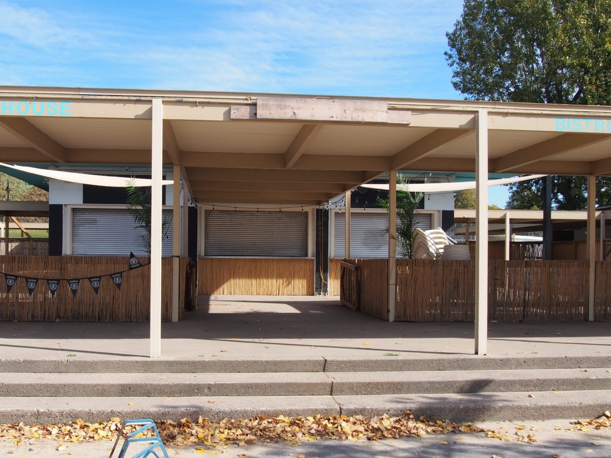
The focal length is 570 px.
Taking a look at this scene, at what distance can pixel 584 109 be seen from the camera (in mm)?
7661

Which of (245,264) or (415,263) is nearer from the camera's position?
(415,263)

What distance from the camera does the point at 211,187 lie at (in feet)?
42.5

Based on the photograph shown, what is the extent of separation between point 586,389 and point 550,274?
4.14 m

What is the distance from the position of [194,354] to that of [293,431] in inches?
72.7

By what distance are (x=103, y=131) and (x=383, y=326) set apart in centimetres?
537

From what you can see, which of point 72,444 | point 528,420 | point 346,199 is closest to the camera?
point 72,444

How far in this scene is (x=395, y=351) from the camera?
7.13 metres

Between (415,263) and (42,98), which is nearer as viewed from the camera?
(42,98)

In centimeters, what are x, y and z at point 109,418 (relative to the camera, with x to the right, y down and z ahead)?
(-187, 182, 536)

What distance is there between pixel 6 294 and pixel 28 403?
4.29m

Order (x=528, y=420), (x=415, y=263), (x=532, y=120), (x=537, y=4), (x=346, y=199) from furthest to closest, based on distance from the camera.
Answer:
(x=537, y=4) > (x=346, y=199) > (x=415, y=263) > (x=532, y=120) > (x=528, y=420)

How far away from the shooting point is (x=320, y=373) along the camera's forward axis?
6440mm

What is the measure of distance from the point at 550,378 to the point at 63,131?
724 centimetres

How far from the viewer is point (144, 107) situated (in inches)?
268

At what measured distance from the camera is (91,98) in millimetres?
6725

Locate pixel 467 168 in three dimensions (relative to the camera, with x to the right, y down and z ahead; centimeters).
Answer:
(298, -112, 1060)

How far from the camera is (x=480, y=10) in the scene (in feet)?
82.4

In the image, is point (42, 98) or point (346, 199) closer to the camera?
point (42, 98)

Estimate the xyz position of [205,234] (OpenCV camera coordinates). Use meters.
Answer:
(-2.89, 0.17, 16.34)

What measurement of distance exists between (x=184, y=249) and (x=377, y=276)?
3872 millimetres

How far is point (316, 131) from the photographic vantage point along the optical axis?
752 centimetres

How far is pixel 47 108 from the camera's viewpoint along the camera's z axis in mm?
6639
